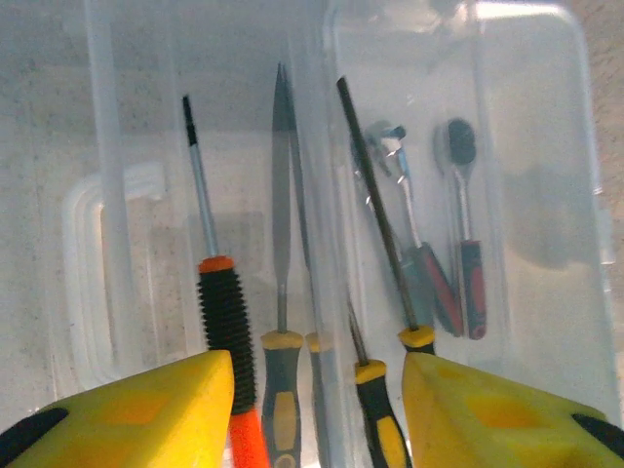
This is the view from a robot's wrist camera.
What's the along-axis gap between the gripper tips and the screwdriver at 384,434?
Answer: ~37 millimeters.
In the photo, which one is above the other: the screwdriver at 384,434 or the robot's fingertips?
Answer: The robot's fingertips.
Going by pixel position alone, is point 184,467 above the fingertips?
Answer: No.
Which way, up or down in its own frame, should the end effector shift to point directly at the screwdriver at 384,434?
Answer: Down.
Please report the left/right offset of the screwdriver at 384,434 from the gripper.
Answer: 29 millimeters right.
